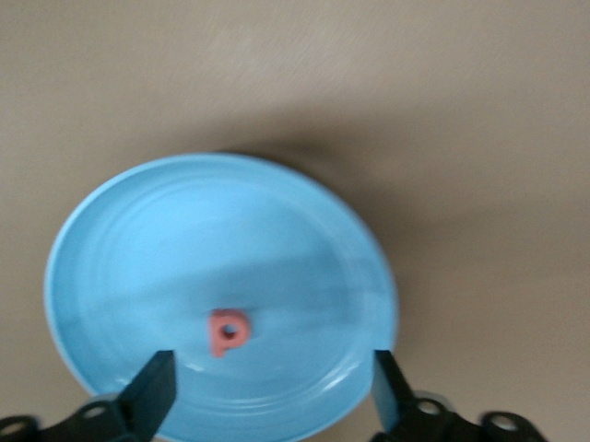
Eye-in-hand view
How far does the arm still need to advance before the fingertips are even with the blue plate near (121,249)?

4.6 cm

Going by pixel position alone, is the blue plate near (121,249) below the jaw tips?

no

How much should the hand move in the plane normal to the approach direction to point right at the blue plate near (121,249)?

9.2 cm to the left; 4.4 cm up

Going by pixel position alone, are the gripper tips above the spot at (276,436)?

yes

